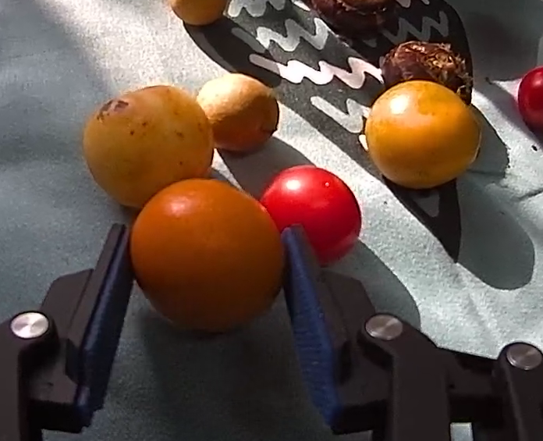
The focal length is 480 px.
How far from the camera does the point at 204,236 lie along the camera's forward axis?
0.362ft

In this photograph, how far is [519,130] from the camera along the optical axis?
21.2cm

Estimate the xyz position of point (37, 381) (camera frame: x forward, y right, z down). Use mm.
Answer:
(70, -37, 29)

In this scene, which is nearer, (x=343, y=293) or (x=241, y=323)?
(x=343, y=293)

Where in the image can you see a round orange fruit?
(207, 255)

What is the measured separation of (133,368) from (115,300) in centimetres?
3.6

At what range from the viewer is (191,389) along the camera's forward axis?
126 millimetres

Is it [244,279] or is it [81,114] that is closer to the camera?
[244,279]

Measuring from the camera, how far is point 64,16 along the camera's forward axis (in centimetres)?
17.4

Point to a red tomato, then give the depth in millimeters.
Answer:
(313, 214), 137 millimeters

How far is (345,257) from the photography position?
0.158 m

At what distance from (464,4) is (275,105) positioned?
17.7 centimetres

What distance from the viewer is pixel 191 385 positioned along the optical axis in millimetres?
127

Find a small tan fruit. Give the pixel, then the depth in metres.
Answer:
[239,112], 0.149 metres

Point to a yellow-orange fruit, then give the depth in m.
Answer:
(422, 134), 0.152 m

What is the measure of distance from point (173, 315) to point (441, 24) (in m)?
0.211

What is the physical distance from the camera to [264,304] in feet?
0.392

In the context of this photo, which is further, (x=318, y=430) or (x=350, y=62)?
(x=350, y=62)

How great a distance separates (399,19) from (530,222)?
0.125 meters

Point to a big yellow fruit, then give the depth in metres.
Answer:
(149, 144), 0.124 metres

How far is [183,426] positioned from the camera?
12.1 centimetres

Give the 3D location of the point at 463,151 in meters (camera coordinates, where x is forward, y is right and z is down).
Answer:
(0.157, 0.067, -0.021)
